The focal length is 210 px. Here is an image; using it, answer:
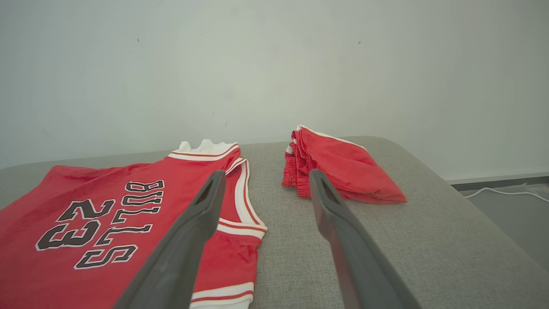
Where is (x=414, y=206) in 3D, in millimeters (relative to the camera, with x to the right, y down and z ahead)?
(208, 76, 305)

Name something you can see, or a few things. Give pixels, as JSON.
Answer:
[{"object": "white cable", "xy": [506, 193]}]

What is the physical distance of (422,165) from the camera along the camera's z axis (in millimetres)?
412

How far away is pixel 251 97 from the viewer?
587 millimetres

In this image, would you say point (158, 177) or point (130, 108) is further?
point (130, 108)

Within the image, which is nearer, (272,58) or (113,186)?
(113,186)

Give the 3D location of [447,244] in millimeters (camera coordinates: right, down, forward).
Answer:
(216, 112, 252)

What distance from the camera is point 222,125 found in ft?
2.04

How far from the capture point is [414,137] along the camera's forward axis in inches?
26.26

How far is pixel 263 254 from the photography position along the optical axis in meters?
0.24

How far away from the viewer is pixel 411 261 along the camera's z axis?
0.23 metres

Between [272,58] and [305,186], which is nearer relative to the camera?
[305,186]

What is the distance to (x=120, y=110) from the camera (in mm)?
589

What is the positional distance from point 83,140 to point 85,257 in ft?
1.80

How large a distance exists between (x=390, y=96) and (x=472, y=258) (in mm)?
478

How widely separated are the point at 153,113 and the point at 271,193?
469mm

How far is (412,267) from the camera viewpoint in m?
0.23

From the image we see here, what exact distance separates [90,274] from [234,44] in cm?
51.7
